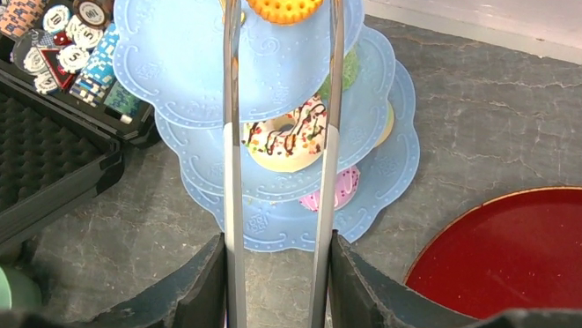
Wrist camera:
Q1. is the orange pastry at pixel (283,4) left or right of the red tray at pixel (553,247) in this picture?
A1. left

Q2. The red tray at pixel (553,247) won't move. To reach it, does the orange pastry at pixel (283,4) go up or down in the image?
A2. down

Q3. Does sliding the orange pastry at pixel (283,4) across to the red tray at pixel (553,247) bring it closer to the camera or take it farther from the camera?
A3. farther

